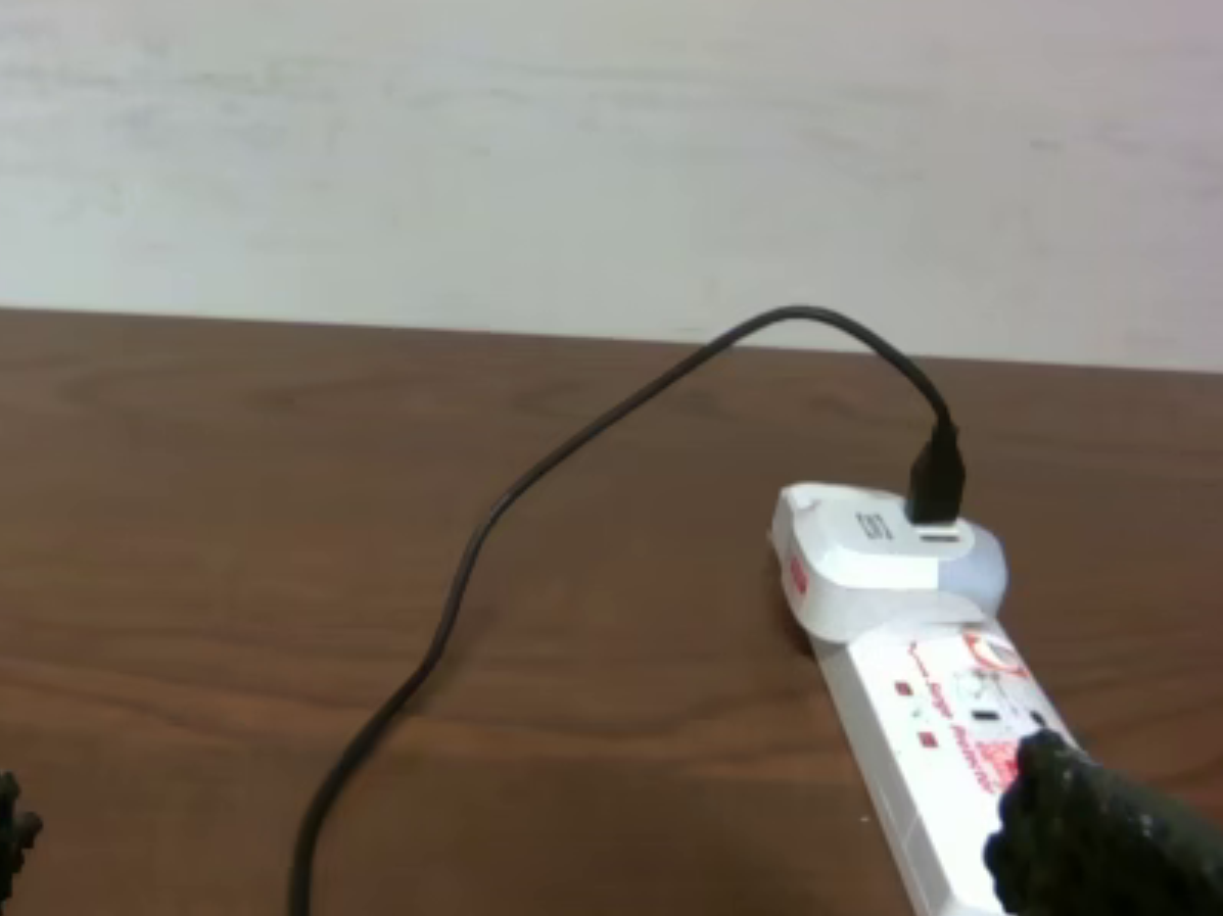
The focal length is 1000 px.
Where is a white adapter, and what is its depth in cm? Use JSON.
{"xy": [896, 583], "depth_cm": 33.2}
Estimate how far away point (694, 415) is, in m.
0.532
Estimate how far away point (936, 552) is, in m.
0.338
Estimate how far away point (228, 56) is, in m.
0.547
